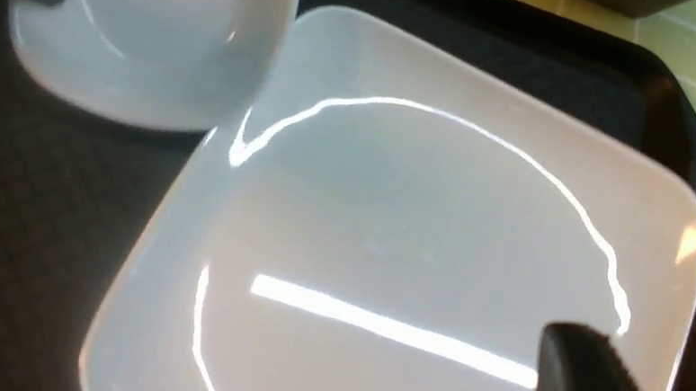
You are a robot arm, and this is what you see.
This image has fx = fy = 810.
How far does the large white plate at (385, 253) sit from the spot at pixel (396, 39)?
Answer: Approximately 116 millimeters.
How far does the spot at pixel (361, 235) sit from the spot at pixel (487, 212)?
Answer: Approximately 69 millimeters.
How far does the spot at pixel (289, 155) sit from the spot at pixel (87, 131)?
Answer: Approximately 96 millimeters.
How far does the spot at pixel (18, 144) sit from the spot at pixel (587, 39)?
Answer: Approximately 303 millimeters.
